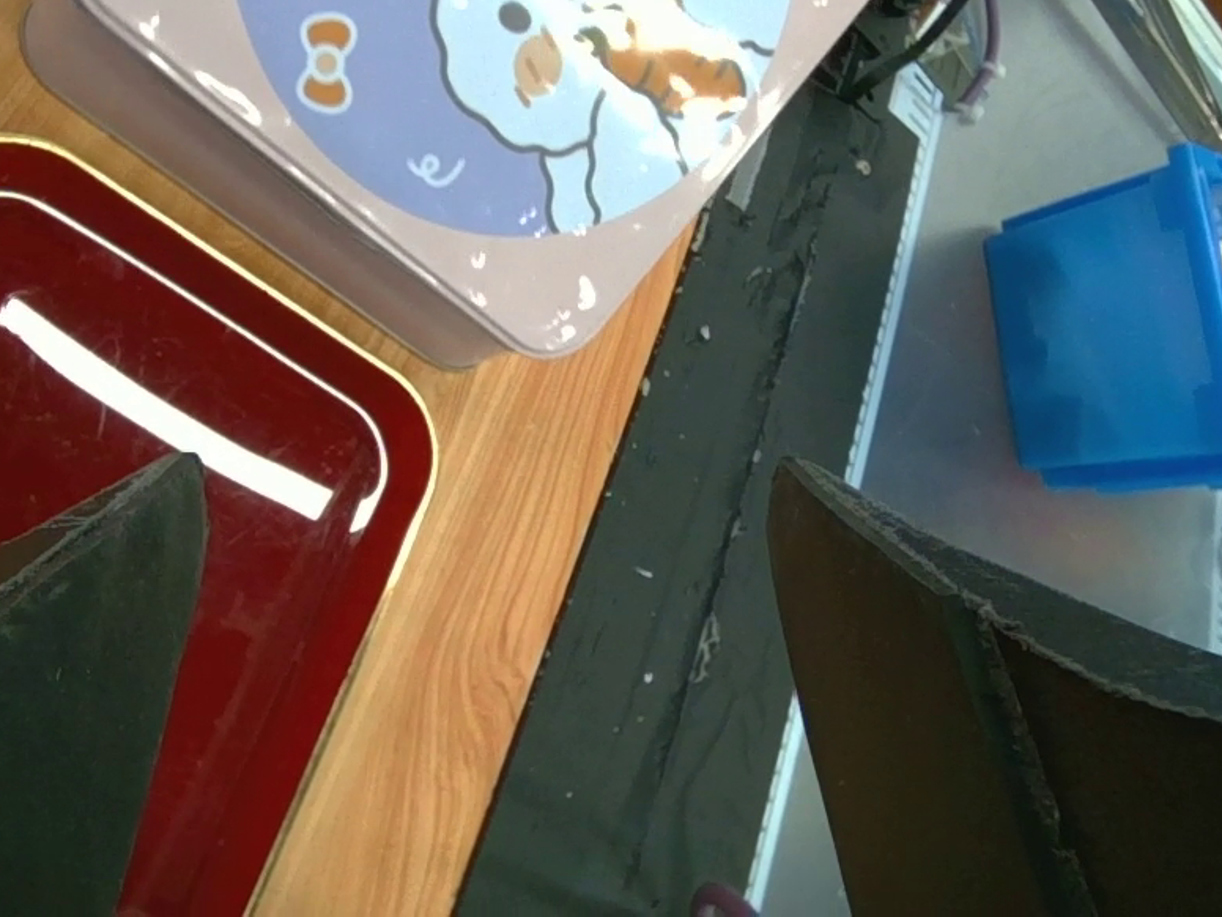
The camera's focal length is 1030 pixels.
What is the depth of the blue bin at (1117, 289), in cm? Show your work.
Physical span ~ 15.0 cm
Edge pixels: (1154, 171), (1216, 487)
Span in the image = sqrt((1216 - 1154)**2 + (487 - 171)**2) = 322 px
Depth = focal length * physical span / span in the image = 1030 * 15.0 / 322 = 48.0 cm
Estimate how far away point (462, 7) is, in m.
0.28
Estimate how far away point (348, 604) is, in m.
0.31
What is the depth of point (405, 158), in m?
0.28
